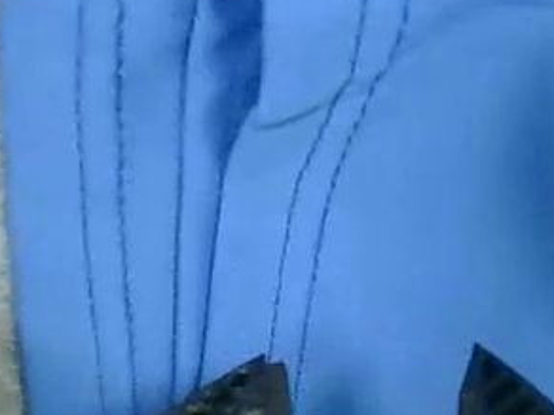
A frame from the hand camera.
Please give distance of the spot at pixel (4, 42) from the shirt at (285, 135). Report lengths in cm. -> The distance is about 4.0 cm.
Tell me if the shirt at (285, 135) is beyond 5.8 cm from the camera. Yes or no? -> Yes
Answer this for the image: the spot at pixel (4, 42) closer to the camera than the spot at pixel (397, 247)? Yes or no? -> Yes
Which is further off, the spot at pixel (36, 169) or the spot at pixel (543, 372)? -> The spot at pixel (543, 372) is the farther one.
From where this photo was taken, how far away is the spot at pixel (319, 224)? Report lengths in cm. -> Approximately 13.5 cm.
What is the depth value of the spot at pixel (304, 264)? Report lengths in cm. -> I'd say 13.7 cm.
What distance is the spot at pixel (408, 355) from the camera at? Report lengths in cm. -> 14.6 cm from the camera.
